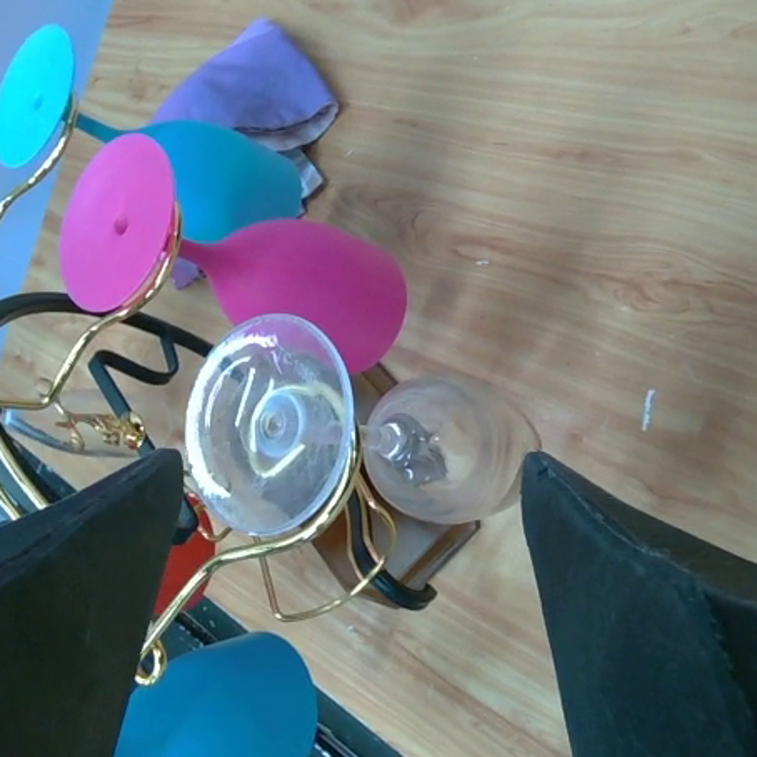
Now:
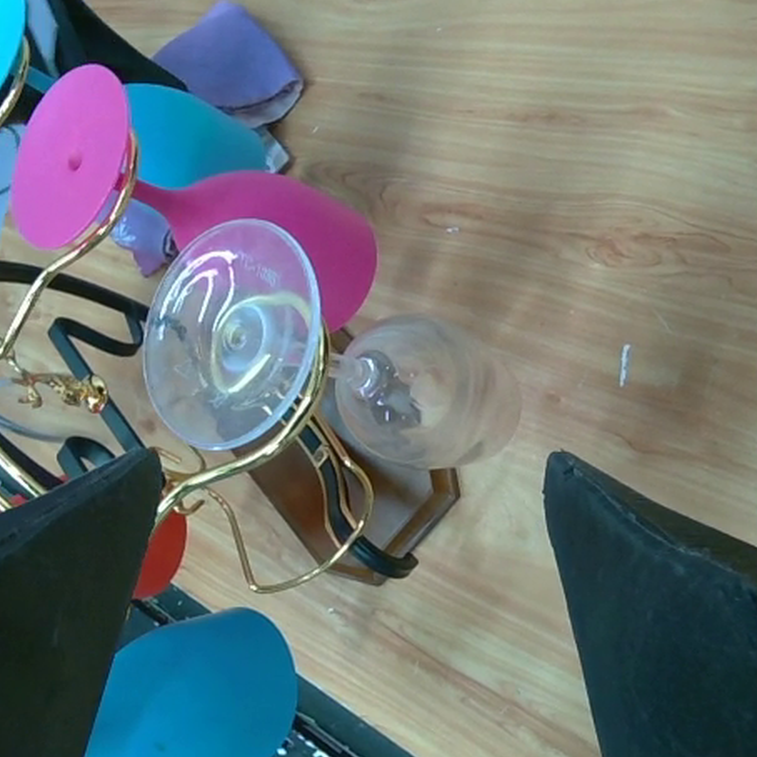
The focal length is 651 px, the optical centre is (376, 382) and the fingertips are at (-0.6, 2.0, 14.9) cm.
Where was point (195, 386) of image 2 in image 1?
[234, 467]
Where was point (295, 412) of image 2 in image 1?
[330, 504]
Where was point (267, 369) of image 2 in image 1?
[302, 457]
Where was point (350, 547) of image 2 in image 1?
[372, 580]
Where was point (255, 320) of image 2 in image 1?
[291, 409]
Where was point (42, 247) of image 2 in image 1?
[90, 308]
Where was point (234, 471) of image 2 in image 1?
[272, 550]
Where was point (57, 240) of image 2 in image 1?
[105, 305]
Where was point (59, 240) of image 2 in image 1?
[106, 305]
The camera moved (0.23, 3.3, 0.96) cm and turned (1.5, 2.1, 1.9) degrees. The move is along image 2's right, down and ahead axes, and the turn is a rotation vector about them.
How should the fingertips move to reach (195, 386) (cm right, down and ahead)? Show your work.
In image 1: (234, 467)
Lens distortion: small
Without the rotation = (234, 467) rotated by (-1.5, -2.1, -1.9) degrees = (211, 490)
Disparity in y = 490 - 386 = 104 px
Pixels from centre = 490 - 382 = 108 px
Depth = (focal length · move down - pixels from centre · move ahead) / disparity = (651 · 3.3 - 108 · 0.96) / 104 = (2148.3 - 103.68) / 104 = 2044.62 / 104 = 19.7 cm
Right of the camera = (x - centre x) · depth / focal length = (195 - 376) · 19.7 / 651 = -5.5 cm
Down from the camera = (y - centre y) · depth / focal length = (386 - 382) · 19.7 / 651 = 0.1 cm
Offset = (right, down, depth) - fingertips = (-5.5, 0.1, 19.7) - (-0.6, 2.0, 14.9) = (-4.9, -1.9, 4.8) cm
Between the fingers? no
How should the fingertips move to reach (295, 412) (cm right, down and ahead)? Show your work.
In image 1: (330, 504)
Lens distortion: small
Without the rotation = (330, 504) rotated by (-1.5, -2.1, -1.9) degrees = (310, 524)
Disparity in y = 524 - 412 = 112 px
Pixels from centre = 524 - 382 = 142 px
Depth = (focal length · move down - pixels from centre · move ahead) / disparity = (651 · 3.3 - 142 · 0.96) / 112 = (2148.3 - 136.32) / 112 = 2011.98 / 112 = 18.0 cm
Right of the camera = (x - centre x) · depth / focal length = (295 - 376) · 18.0 / 651 = -2.2 cm
Down from the camera = (y - centre y) · depth / focal length = (412 - 382) · 18.0 / 651 = 0.8 cm
Offset = (right, down, depth) - fingertips = (-2.2, 0.8, 18.0) - (-0.6, 2.0, 14.9) = (-1.6, -1.2, 3.1) cm
Between the fingers? no
